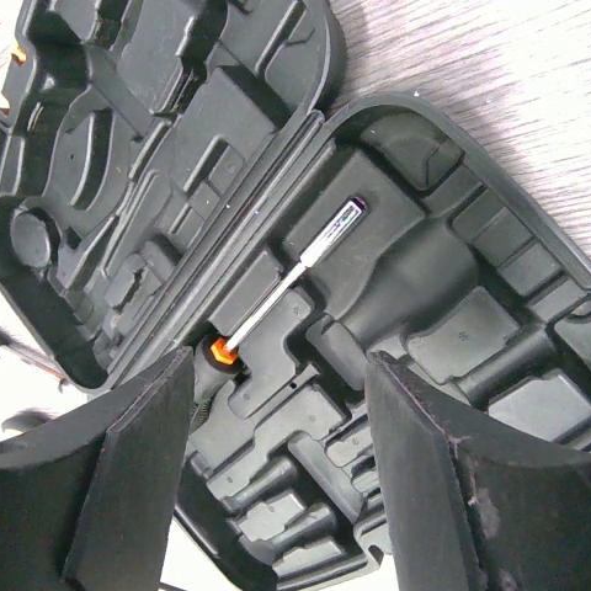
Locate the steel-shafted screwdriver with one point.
(292, 277)

